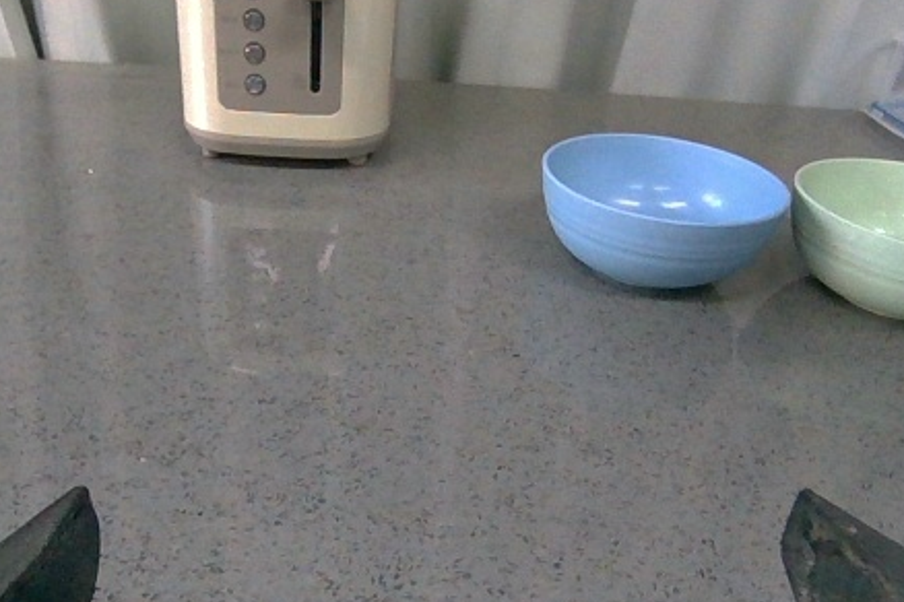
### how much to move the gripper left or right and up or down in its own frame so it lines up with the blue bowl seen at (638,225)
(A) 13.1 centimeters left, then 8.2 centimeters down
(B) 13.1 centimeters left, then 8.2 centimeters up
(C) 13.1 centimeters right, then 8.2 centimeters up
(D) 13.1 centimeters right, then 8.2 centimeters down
D

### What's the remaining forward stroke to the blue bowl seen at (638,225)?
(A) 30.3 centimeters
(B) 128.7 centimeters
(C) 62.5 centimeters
A

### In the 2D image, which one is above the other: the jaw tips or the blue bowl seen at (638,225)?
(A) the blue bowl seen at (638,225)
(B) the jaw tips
A

